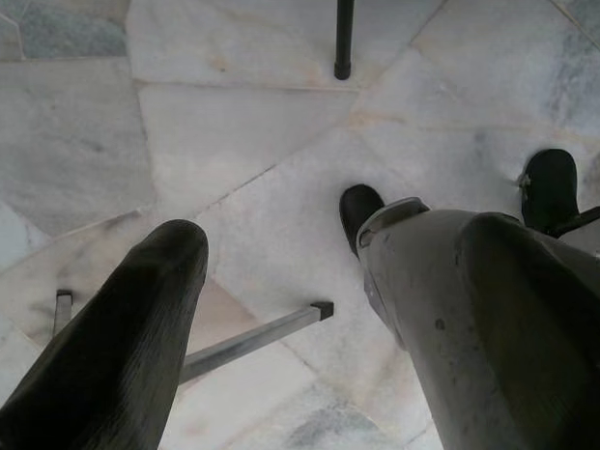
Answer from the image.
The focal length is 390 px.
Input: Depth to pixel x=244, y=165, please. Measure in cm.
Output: 58.8 cm
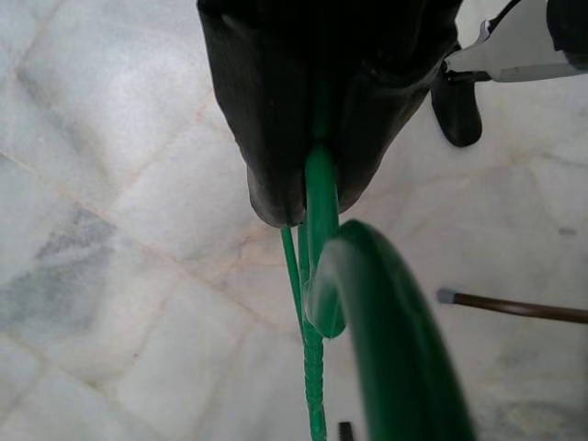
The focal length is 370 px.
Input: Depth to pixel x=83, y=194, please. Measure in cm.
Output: 60.3 cm
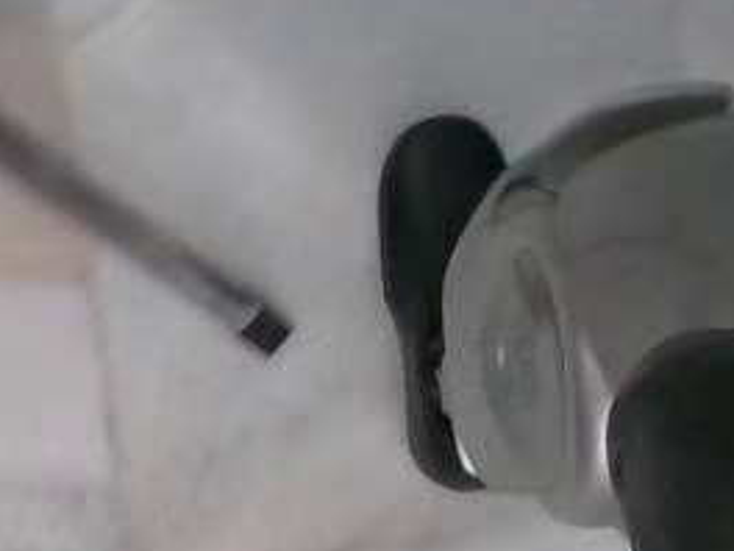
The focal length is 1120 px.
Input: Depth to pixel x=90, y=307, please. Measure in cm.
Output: 57.3 cm
